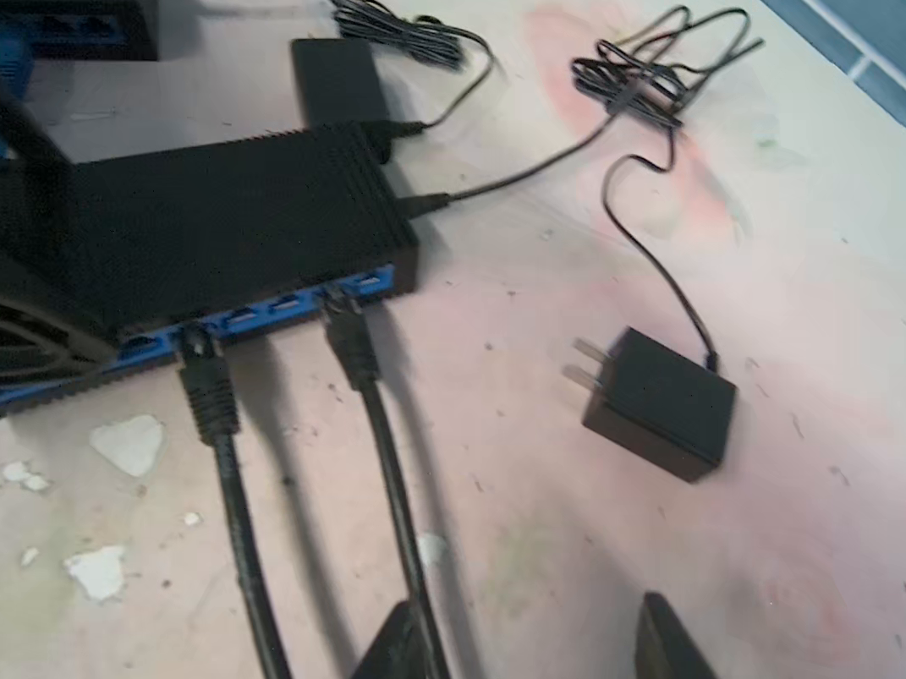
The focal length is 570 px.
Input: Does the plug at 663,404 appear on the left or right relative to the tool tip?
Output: Right
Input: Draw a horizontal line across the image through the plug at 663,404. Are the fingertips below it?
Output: Yes
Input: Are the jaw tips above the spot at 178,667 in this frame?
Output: Yes
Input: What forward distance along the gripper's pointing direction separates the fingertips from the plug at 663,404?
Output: 10.9 centimetres
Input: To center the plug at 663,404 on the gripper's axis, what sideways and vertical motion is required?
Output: Right by 5.4 centimetres, then down by 3.9 centimetres
